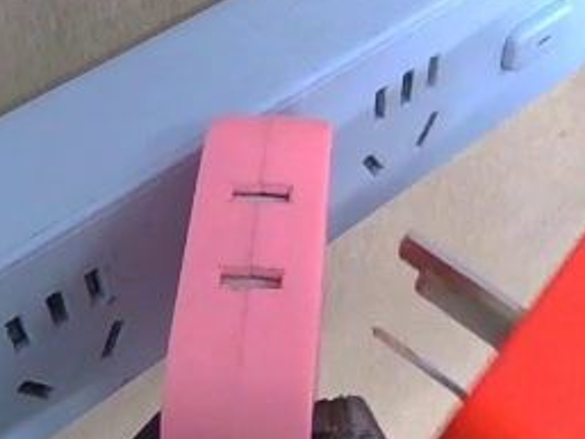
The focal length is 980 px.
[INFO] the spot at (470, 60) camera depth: 6.9 inches
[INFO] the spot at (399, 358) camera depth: 9.7 inches
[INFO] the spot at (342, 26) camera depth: 6.1 inches
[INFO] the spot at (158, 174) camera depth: 5.3 inches
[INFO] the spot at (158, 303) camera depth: 5.9 inches
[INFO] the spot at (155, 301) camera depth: 5.9 inches
